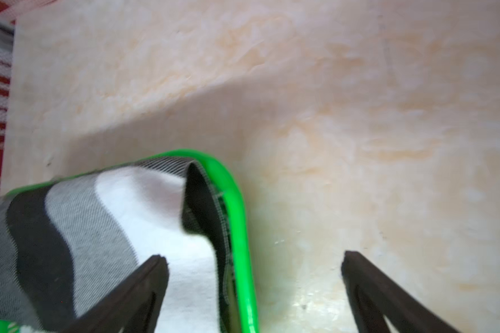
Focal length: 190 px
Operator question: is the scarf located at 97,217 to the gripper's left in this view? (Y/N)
Y
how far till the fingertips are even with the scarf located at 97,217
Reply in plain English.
Along the gripper's pointing direction, the scarf located at 97,217 lies ahead of the fingertips by 3.0 inches.
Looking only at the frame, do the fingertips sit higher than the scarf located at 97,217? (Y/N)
N.
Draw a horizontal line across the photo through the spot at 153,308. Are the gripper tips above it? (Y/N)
Y.
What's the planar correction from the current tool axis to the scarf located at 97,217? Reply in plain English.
To line the gripper up with the scarf located at 97,217 in its own frame, it should move 5.8 inches left and 1.4 inches down.
